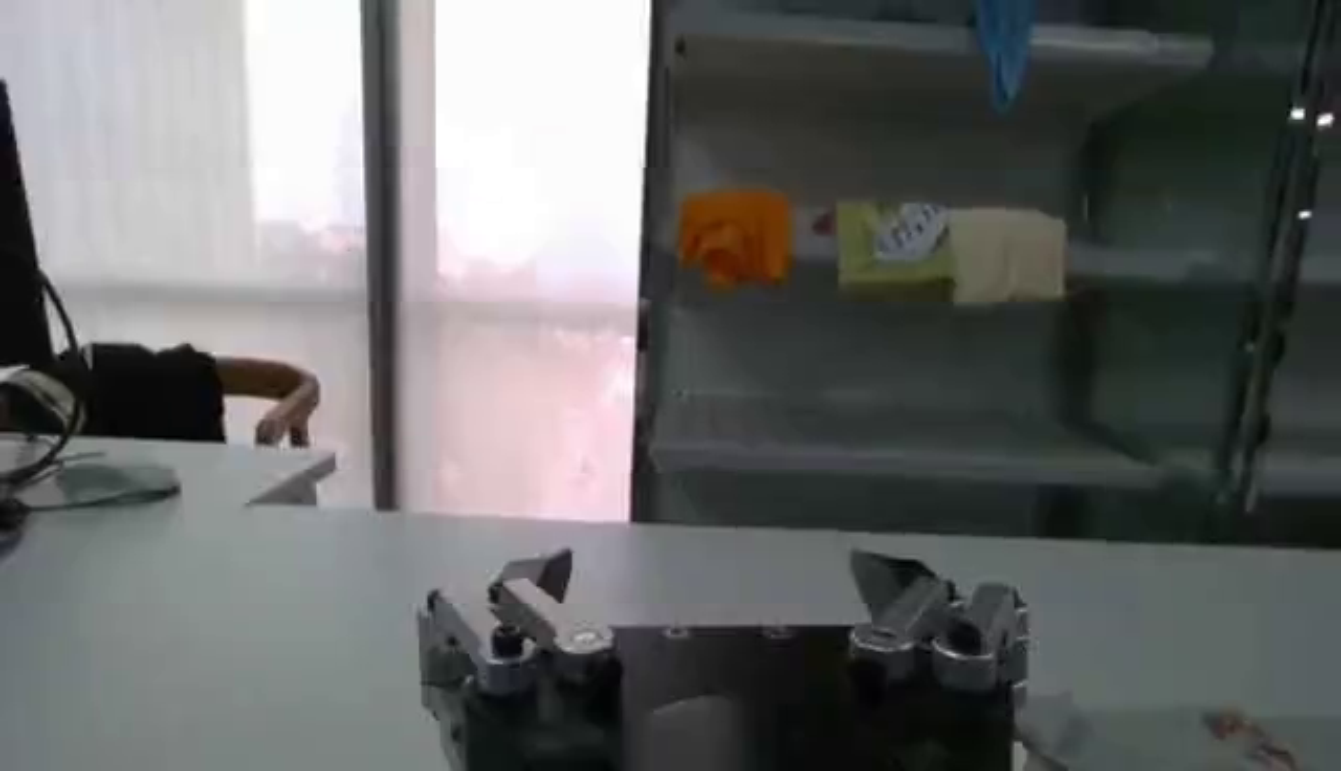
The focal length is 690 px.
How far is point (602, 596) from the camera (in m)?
0.514
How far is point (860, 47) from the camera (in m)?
1.144
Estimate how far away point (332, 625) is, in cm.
45.5
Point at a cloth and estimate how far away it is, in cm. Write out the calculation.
Pixel: (734, 221)
Edges: (679, 238), (790, 238)
Apparent size = 790 - 679 = 111 px
Physical size: about 18.2 cm
Depth = focal length * physical size / apparent size = 690 * 18.2 / 111 = 113.1 cm
